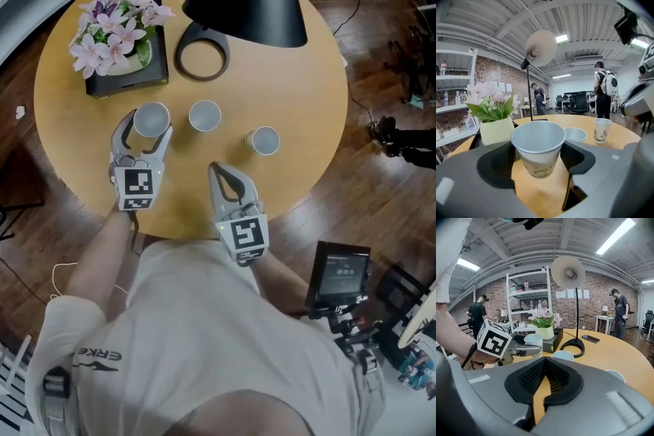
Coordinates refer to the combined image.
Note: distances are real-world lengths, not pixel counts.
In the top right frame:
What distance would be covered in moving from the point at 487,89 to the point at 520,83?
2615 mm

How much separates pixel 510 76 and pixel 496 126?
2.376 metres

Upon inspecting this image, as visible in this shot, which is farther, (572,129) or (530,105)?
(530,105)

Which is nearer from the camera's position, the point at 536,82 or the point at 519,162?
the point at 519,162

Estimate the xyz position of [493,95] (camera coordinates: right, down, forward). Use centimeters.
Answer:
(-13.0, -3.5, 13.1)

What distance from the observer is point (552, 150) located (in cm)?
7.4

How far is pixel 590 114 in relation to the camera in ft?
9.875

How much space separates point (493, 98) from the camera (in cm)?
13.3

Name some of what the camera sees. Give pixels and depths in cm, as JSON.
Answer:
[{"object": "cup", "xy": [538, 146], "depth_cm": 12.0}]

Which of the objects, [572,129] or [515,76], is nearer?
[572,129]

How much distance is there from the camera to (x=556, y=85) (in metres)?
4.931

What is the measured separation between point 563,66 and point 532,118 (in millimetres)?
3841

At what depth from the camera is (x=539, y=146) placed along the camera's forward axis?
0.393ft

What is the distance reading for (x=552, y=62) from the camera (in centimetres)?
302.9

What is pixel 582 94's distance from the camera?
2.291 metres

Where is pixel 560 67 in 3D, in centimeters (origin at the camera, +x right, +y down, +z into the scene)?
(85.2, -218.5, 308.6)

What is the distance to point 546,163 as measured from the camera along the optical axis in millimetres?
77

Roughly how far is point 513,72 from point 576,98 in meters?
2.611
